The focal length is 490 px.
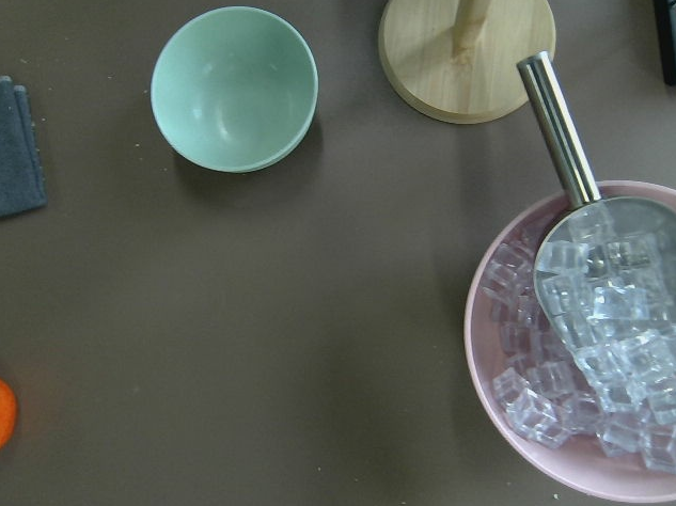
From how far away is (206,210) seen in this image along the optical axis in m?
0.432

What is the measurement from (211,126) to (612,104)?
1.086 feet

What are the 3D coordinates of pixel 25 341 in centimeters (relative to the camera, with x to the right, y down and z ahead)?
(-27.8, 7.8, 43.9)

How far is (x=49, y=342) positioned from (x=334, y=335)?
0.253m

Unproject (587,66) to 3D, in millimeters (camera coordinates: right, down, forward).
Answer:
(206, -154, 405)

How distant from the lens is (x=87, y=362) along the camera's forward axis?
430 mm

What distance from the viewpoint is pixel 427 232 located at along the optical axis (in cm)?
40.9

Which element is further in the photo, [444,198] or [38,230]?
[38,230]

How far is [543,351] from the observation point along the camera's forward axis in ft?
1.149

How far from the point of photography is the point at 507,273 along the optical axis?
1.174 ft

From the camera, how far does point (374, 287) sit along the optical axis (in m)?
0.410

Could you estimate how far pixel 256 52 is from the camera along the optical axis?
0.406 meters

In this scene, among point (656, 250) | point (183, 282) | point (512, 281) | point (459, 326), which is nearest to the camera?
point (656, 250)

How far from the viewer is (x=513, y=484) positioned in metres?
0.383

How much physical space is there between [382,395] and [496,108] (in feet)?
0.824

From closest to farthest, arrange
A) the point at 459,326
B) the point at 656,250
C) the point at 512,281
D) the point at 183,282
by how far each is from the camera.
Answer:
the point at 656,250 → the point at 512,281 → the point at 459,326 → the point at 183,282

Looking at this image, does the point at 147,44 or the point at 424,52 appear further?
the point at 147,44

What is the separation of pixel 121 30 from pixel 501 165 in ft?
1.195

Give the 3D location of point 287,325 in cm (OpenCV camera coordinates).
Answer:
(-4.2, 6.0, 41.5)

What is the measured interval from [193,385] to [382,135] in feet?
0.874

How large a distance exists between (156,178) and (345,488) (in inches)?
12.12

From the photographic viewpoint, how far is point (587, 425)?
33.2 cm
